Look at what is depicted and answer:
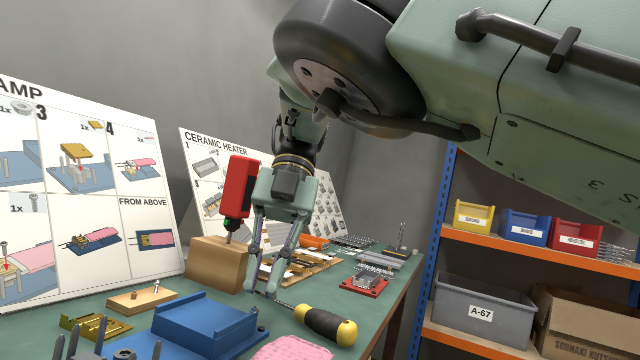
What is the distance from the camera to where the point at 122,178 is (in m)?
0.56

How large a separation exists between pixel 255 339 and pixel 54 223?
0.980 ft

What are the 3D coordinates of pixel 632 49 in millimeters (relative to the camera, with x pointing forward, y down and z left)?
(111, -42, -100)

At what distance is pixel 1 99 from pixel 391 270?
0.89m

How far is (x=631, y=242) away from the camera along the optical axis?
1575mm

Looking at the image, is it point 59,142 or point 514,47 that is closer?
point 514,47

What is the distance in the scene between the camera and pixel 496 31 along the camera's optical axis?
4.82 inches

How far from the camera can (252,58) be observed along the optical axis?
101.7cm

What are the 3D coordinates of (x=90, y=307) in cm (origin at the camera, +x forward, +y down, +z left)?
(42.8, 15.8, 28.4)

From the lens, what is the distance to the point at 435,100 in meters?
0.16

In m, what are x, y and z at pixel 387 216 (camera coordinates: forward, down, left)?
(1.979, 0.209, -0.387)

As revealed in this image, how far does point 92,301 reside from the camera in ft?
1.46

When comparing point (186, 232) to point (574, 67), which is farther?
point (186, 232)

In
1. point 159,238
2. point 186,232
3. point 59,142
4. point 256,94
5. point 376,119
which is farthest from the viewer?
point 256,94

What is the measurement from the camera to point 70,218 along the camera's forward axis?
46.5 cm

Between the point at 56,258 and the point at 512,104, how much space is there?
52.0 cm

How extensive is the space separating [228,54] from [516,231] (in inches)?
49.11

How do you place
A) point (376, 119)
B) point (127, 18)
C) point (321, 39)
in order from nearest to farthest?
point (321, 39), point (376, 119), point (127, 18)

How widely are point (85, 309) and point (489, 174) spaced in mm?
1825

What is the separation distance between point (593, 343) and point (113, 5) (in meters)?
1.81

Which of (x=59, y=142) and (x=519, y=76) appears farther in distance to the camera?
(x=59, y=142)

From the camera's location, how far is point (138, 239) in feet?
1.80

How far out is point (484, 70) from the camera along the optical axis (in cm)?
12.6
